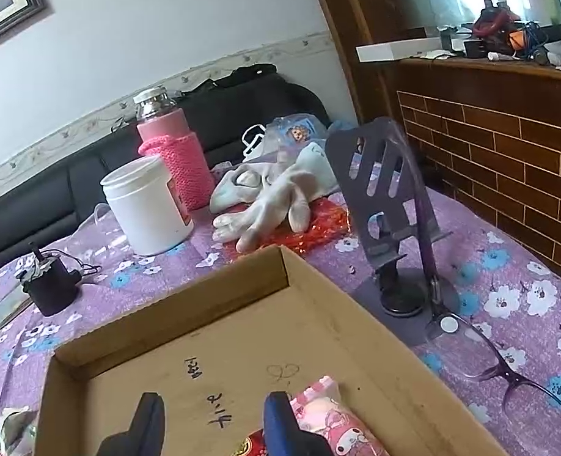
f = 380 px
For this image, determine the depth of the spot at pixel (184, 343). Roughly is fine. 27 centimetres
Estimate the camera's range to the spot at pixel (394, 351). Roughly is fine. 18 centimetres
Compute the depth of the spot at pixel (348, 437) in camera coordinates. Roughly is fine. 15 centimetres
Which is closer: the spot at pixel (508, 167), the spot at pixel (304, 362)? the spot at pixel (304, 362)
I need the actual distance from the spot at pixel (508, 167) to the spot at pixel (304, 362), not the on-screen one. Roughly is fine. 82 centimetres
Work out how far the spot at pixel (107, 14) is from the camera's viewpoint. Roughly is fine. 137 centimetres
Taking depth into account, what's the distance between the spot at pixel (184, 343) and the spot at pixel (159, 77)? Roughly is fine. 155 centimetres
